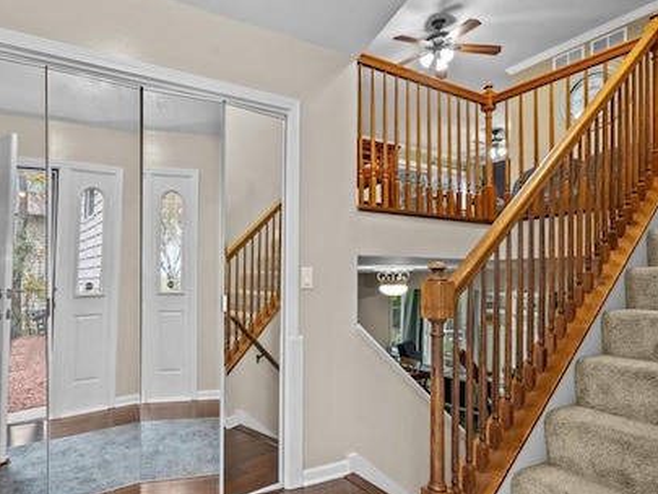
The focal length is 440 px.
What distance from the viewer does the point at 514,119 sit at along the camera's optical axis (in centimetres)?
619

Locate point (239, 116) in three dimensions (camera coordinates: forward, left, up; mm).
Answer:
(2296, 484, 678)

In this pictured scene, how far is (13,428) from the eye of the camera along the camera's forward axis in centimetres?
163

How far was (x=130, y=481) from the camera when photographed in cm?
190

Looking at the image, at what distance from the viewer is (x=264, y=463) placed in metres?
2.27

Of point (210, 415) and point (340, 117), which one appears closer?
point (210, 415)

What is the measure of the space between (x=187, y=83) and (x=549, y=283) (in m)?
1.94

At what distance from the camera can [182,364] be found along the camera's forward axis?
2080 mm

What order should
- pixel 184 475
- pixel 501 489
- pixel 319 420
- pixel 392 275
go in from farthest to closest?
pixel 392 275 > pixel 319 420 > pixel 184 475 > pixel 501 489

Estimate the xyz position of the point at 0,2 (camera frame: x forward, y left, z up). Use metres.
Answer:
(1.62, 1.28, 0.95)

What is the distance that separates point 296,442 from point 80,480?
1091mm

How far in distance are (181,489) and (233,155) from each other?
1.73 metres

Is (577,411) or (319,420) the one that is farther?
(319,420)

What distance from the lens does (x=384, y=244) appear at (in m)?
2.89

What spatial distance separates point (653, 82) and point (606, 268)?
1305 mm

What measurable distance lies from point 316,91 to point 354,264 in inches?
40.0

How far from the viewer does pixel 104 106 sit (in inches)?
77.2

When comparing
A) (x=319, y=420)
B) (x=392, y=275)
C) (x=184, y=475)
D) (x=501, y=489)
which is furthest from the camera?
(x=392, y=275)

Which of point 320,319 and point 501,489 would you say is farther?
point 320,319

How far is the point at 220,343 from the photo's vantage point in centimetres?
217

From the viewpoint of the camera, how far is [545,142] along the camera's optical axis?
555cm

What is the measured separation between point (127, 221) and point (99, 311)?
1.48 ft

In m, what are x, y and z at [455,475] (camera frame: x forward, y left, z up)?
(1.63, -0.46, -0.85)
